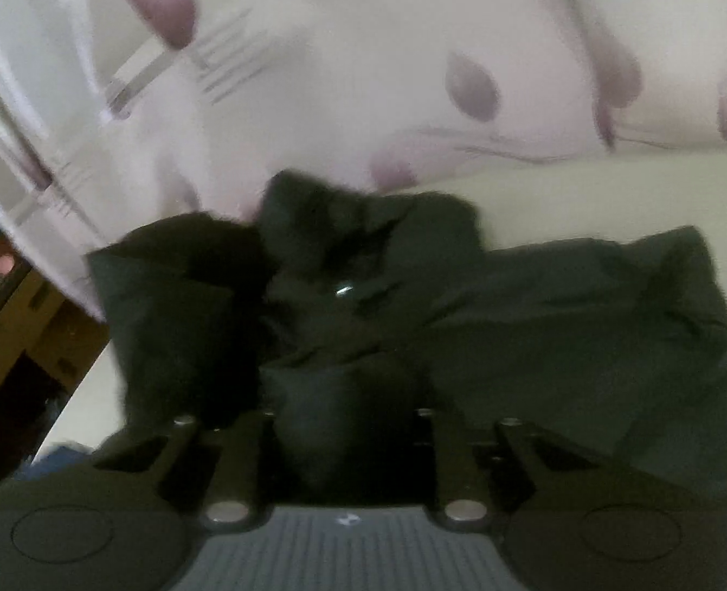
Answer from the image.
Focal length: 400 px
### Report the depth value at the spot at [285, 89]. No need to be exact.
45 centimetres.

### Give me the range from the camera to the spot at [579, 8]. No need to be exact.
28 centimetres.

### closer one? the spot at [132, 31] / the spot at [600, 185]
The spot at [600, 185].

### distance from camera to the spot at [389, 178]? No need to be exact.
52 centimetres.

